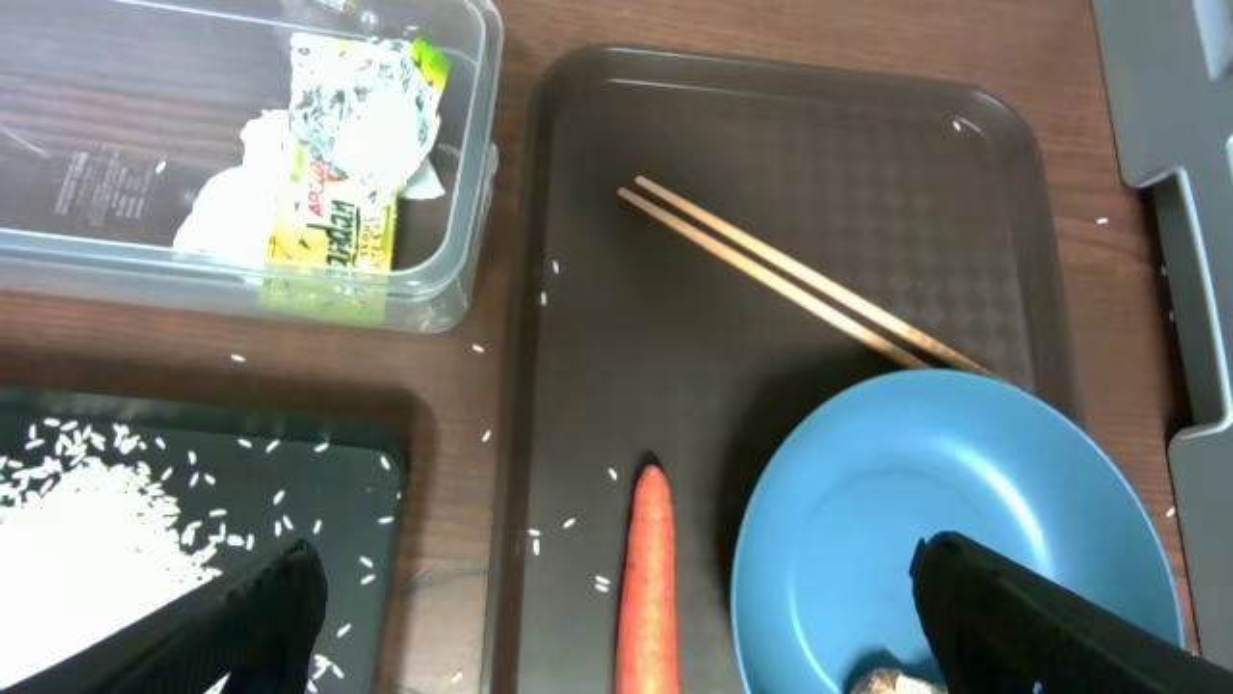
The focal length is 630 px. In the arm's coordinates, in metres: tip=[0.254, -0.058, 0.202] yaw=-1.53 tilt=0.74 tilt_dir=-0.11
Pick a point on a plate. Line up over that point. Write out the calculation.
Plate: at (931, 453)
Going straight down, the gripper lands at: (558, 537)
Offset right in the image ~ 0.185 m
Offset up in the image ~ 0.040 m
Image right, in the arm's axes = (cos(yaw), sin(yaw)) = (cos(-1.53), sin(-1.53)) = (0.041, -0.999)
Image up, in the arm's axes = (-sin(yaw), cos(yaw)) = (0.999, 0.041)
Move = offset right * image right + offset up * image up = 0.185 * (0.041, -0.999) + 0.040 * (0.999, 0.041) = (0.048, -0.183) m
Target = tip + move = (0.254, -0.058) + (0.048, -0.183) = (0.302, -0.241) m
Distance to move = sqrt(0.048**2 + (-0.183)**2) = 0.189 m
Already lined up (within 0.02 m)? 0.189 >= 0.02, so no
